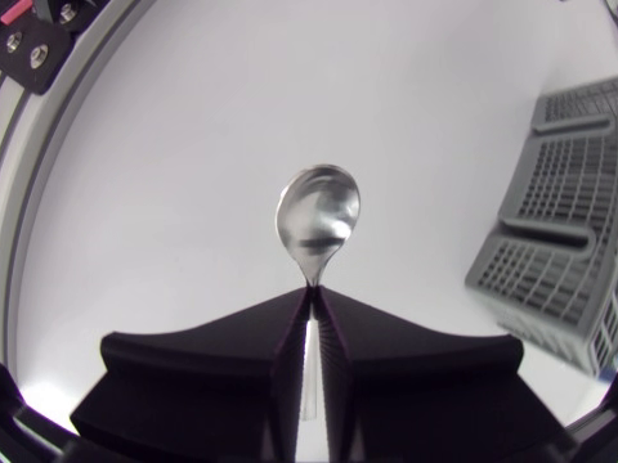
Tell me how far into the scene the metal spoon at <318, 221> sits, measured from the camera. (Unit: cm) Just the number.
10.4
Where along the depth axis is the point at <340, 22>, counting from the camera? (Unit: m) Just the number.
0.162
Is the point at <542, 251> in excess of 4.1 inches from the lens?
yes
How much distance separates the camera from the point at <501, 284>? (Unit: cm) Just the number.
16.8
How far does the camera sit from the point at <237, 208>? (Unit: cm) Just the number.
16.6
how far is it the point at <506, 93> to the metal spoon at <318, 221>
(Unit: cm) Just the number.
22.6
